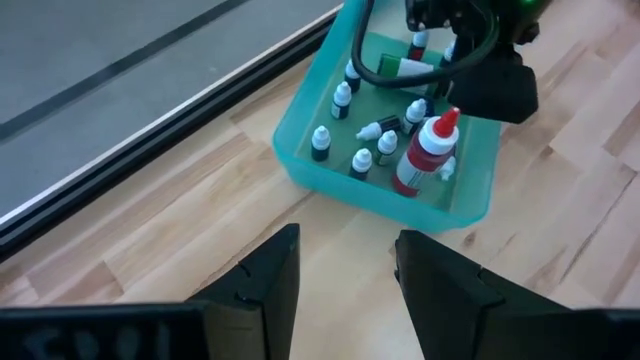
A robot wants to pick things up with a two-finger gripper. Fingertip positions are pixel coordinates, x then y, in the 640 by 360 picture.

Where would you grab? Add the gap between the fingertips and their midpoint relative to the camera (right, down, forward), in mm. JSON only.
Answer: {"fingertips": [[323, 104], [358, 109]], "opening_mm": 38, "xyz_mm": [20, -82, 351]}

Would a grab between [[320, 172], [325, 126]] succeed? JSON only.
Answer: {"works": true}

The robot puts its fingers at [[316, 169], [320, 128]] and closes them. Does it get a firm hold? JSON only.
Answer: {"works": true}

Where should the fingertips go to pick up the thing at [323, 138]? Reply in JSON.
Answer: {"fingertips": [[311, 163], [333, 137]]}

